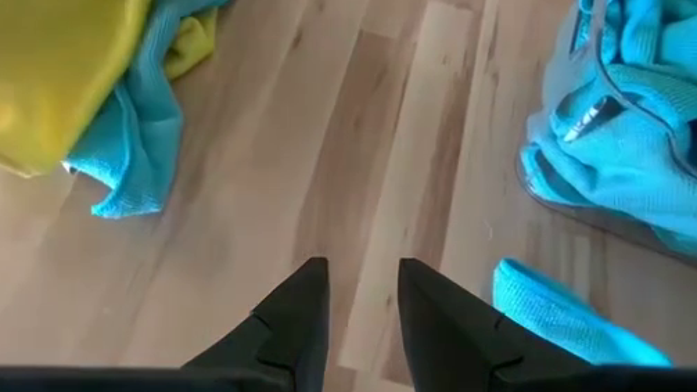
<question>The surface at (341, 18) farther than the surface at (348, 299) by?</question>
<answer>Around 8.7 centimeters, I think.</answer>
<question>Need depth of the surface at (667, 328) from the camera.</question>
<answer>Around 26.3 centimeters.</answer>
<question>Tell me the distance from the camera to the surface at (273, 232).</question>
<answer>Roughly 26.1 centimeters.</answer>
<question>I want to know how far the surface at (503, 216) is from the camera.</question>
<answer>Roughly 28.2 centimeters from the viewpoint.</answer>
